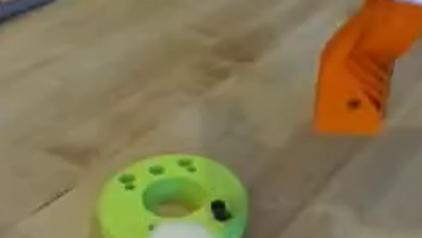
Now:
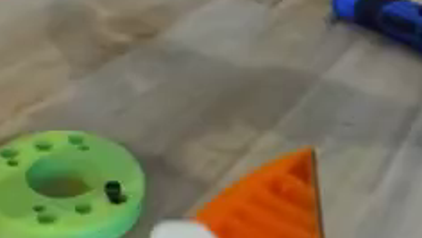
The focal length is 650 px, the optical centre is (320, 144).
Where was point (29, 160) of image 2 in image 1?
[144, 183]
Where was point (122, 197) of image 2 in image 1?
[227, 215]
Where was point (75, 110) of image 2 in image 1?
[185, 134]
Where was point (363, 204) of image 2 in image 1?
out of view
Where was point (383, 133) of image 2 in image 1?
out of view
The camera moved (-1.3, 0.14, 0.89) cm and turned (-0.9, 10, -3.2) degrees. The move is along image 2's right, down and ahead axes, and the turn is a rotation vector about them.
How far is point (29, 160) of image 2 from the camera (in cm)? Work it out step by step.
Same point in image 1: (144, 183)
Lens distortion: small
With the camera's turn undone = (144, 183) rotated by (0.9, -10, 3.2) degrees = (13, 161)
Shift in x = 13 − 29 = -16 px
Pixels from centre = 13 − 320 = -307 px
Depth = (focal length × move right − pixels from centre × move ahead) ÷ shift = (650 × (-1.3) − (-307) × 0.89) ÷ (-16) = (-845 − (-273.23)) ÷ (-16) = -571.77 ÷ (-16) = 35.7 cm
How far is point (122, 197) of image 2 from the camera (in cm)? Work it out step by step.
Same point in image 1: (227, 215)
Lens distortion: small
With the camera's turn undone = (227, 215) rotated by (0.9, -10, 3.2) degrees = (104, 199)
Shift in x = 104 − 122 = -18 px
Pixels from centre = 104 − 320 = -216 px
Depth = (focal length × move right − pixels from centre × move ahead) ÷ shift = (650 × (-1.3) − (-216) × 0.89) ÷ (-18) = (-845 − (-192.24)) ÷ (-18) = -652.76 ÷ (-18) = 36.3 cm
